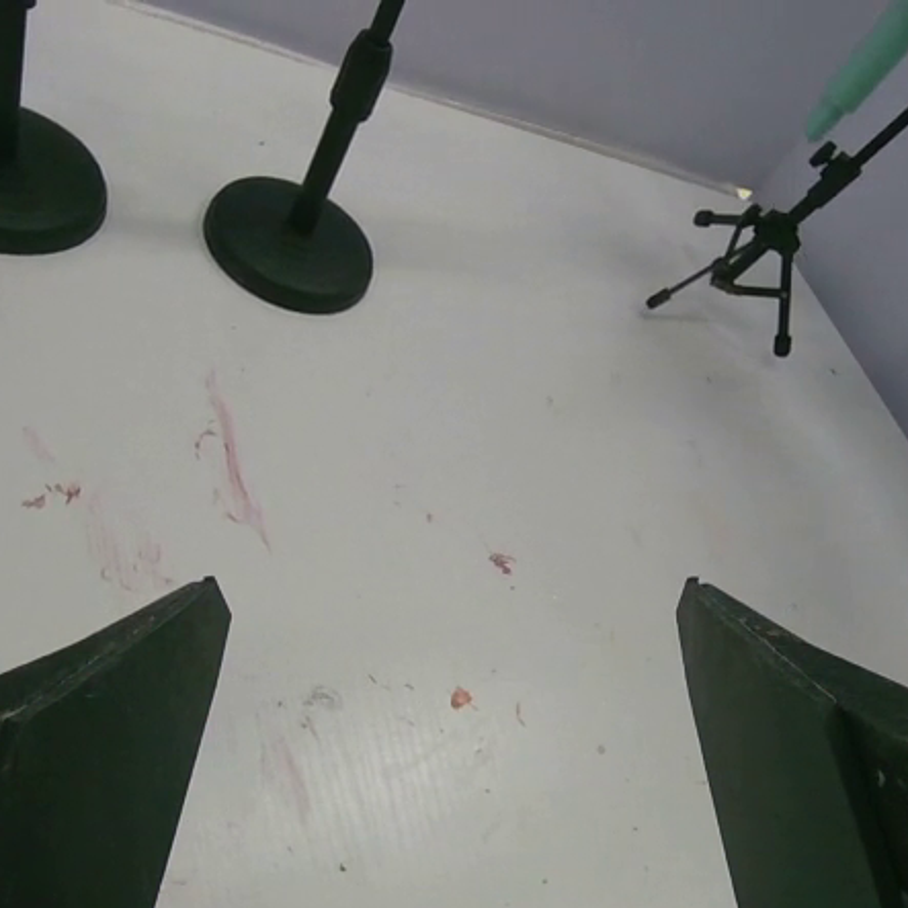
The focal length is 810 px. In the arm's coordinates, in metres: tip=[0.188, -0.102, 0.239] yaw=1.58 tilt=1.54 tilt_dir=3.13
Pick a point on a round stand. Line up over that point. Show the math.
Round stand: pixel (39, 203)
Going straight down, the gripper lands at: (192, 873)
Offset right in the image ≈ -0.155 m
Offset up in the image ≈ 0.315 m
Image right, in the arm's axes = (cos(yaw), sin(yaw)) = (cos(1.58), sin(1.58)) = (-0.009, 1.000)
Image up, in the arm's axes = (-sin(yaw), cos(yaw)) = (-1.000, -0.009)
Move = offset right · image right + offset up · image up = -0.155 · (-0.009, 1.000) + 0.315 · (-1.000, -0.009) = (-0.314, -0.158) m
New position = tip + move = (0.188, -0.102) + (-0.314, -0.158) = (-0.126, -0.260) m
Length of the move = √((-0.314)² + (-0.158)²) = 0.352 m
Lined up before the move (within 0.02 m)? 0.352 ≥ 0.02, so no
